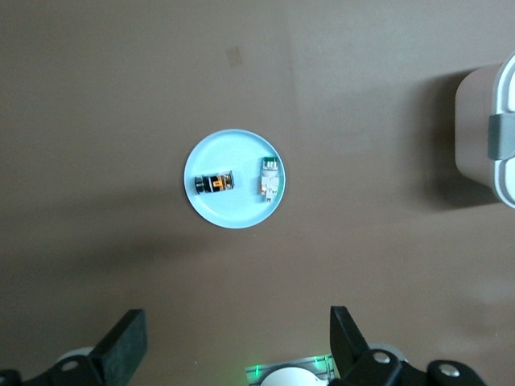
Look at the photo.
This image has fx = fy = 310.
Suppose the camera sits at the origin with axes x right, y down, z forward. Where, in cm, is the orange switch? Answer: (-8.2, -2.4, 55.5)
